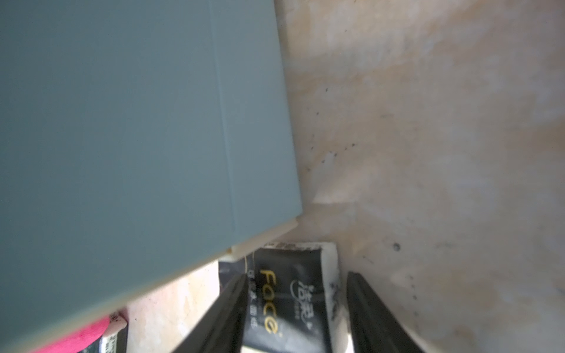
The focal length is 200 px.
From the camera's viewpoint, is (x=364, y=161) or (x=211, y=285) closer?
(x=364, y=161)

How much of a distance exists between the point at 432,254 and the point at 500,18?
0.086 m

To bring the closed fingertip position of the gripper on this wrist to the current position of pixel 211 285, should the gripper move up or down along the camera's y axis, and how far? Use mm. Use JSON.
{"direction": "down", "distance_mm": 24}

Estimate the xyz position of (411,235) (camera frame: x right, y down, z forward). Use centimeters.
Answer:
(5.2, 2.5, 8.5)

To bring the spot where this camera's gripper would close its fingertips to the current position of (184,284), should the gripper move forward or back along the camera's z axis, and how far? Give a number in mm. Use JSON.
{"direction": "forward", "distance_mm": 60}

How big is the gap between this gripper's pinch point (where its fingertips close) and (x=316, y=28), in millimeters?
121

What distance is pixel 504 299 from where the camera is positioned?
72 mm

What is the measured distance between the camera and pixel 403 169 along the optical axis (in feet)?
0.281

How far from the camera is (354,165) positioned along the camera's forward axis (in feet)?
0.311

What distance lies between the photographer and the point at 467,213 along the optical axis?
7.6cm

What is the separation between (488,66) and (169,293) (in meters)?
0.235

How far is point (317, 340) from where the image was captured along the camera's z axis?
0.080 m

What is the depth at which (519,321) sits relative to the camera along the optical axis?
7.0 cm

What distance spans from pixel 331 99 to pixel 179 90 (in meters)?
0.071

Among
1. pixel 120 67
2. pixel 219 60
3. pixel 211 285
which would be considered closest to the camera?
pixel 120 67

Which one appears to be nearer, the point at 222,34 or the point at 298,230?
the point at 222,34

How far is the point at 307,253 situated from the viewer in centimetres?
8.6

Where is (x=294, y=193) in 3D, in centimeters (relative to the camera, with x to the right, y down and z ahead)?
(0.3, 0.9, 9.4)

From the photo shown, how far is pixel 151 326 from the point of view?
177 mm

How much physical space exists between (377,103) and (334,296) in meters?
0.082

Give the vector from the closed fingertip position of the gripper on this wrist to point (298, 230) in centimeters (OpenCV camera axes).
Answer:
(0.5, -2.1, 1.3)

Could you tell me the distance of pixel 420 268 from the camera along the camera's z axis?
0.273 ft

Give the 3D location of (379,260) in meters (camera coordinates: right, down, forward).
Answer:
(0.041, 0.037, 0.090)

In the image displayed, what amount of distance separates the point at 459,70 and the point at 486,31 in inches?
0.55

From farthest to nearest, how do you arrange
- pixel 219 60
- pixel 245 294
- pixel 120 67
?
pixel 245 294 → pixel 219 60 → pixel 120 67

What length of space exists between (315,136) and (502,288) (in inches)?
3.57
